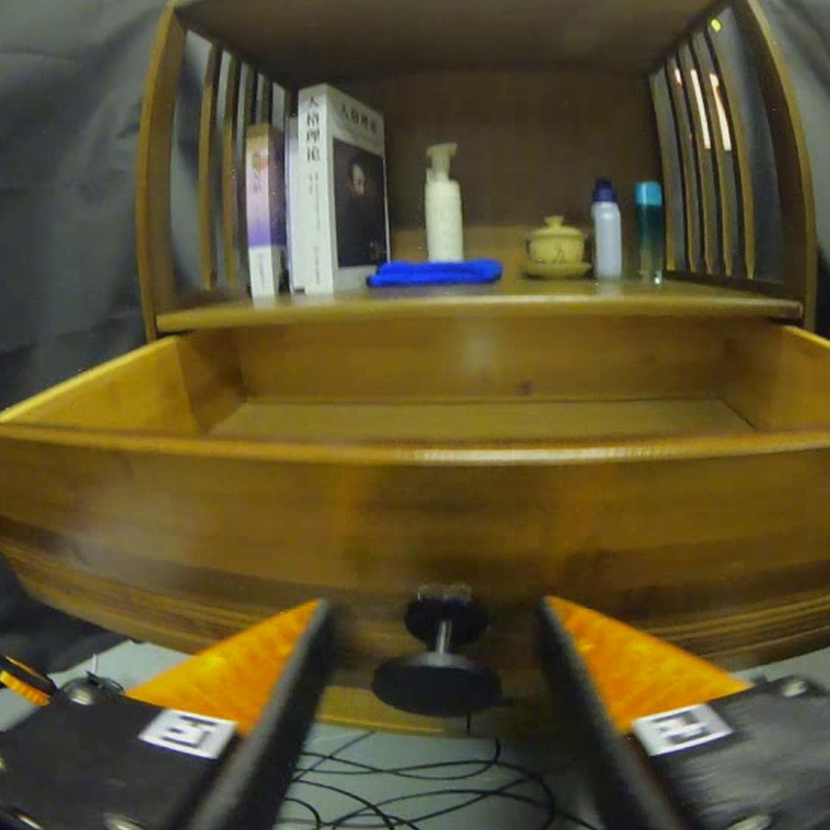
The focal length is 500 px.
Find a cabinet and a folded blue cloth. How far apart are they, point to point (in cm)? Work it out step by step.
Cabinet: pixel (479, 137), depth ≈ 60.3 cm
Folded blue cloth: pixel (436, 271), depth ≈ 53.5 cm
Difference across the image ≈ 26.5 cm
Depth difference = 60.3 - 53.5 = 6.8 cm
Distance = √(difference across the image² + depth difference²) = √(26.5² + 6.8²) = 27.4 cm
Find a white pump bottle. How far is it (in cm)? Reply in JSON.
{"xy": [443, 205], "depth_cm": 54.6}
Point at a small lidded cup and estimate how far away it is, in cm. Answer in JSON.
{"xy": [556, 246], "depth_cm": 53.0}
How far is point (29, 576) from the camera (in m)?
0.20
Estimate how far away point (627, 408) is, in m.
0.44
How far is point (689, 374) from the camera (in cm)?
43.7
